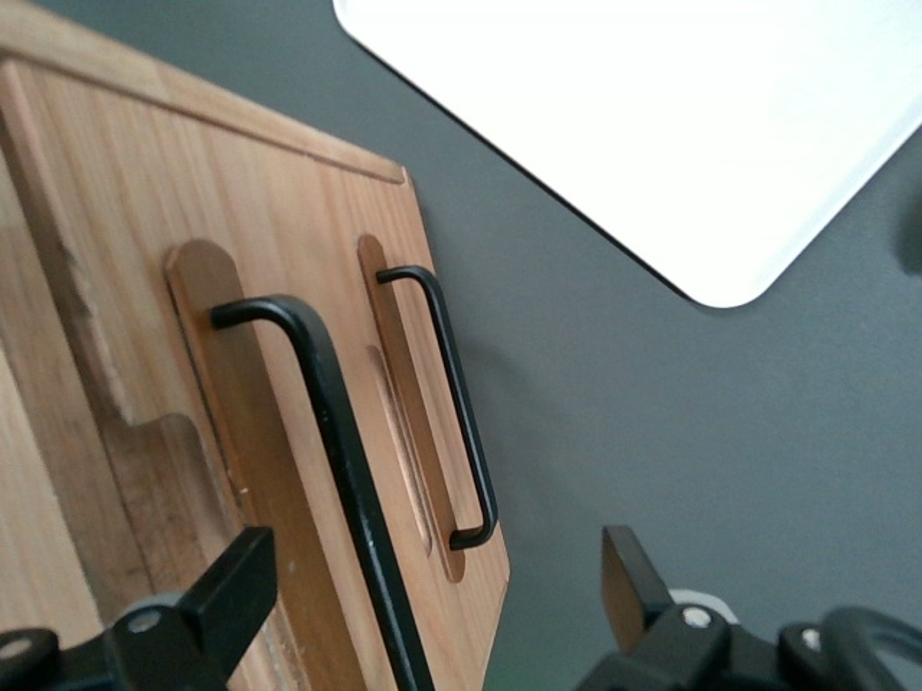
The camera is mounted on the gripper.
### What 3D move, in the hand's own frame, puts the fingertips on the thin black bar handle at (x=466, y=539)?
right: 0.008 m; down: 0.081 m; forward: 0.161 m

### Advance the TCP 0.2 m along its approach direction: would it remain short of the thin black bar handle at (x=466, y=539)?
no

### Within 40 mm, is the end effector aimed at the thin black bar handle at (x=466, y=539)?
no

